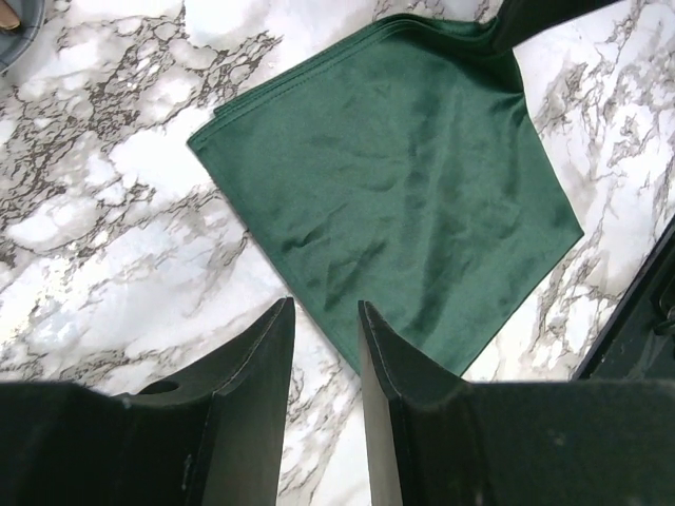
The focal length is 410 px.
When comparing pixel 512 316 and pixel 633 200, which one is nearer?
pixel 512 316

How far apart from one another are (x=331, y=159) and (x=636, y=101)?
36.6cm

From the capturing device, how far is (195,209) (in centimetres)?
23.5

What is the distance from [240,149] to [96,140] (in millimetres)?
75

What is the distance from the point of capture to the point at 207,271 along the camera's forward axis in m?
0.238

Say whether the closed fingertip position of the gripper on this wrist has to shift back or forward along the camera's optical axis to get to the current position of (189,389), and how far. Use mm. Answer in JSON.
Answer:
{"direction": "back", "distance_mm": 78}

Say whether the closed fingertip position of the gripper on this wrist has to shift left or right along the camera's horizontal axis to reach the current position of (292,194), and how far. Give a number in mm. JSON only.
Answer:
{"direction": "left", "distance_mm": 24}

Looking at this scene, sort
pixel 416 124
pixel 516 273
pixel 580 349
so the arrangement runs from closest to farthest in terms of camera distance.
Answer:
pixel 416 124, pixel 516 273, pixel 580 349

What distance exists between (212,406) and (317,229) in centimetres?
21.3

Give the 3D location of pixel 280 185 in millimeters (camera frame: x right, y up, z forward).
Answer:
(-37, 45, 257)

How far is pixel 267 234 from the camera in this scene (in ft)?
0.831

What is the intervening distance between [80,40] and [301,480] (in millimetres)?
283

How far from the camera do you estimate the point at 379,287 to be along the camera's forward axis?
28.7 centimetres

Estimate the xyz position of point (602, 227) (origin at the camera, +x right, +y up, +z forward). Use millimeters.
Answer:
(258, 30, 403)

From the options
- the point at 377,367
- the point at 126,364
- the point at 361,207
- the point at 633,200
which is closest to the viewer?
the point at 377,367

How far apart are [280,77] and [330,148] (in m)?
0.053

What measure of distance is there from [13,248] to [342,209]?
0.180 m

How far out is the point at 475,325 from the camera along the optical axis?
328 millimetres

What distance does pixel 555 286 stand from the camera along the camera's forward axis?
0.372m

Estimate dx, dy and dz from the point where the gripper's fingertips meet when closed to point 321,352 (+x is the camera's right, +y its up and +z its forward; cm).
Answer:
(-0.6, -4.3, 12.1)

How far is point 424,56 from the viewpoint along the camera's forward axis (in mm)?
306

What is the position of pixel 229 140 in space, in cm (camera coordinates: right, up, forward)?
(-6.5, 6.9, 24.3)

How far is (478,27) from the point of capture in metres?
0.327

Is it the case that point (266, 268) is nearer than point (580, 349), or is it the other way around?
point (266, 268)

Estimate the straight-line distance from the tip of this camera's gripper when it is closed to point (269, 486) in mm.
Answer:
63

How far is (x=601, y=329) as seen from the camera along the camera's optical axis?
0.404 meters

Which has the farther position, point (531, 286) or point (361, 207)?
point (531, 286)
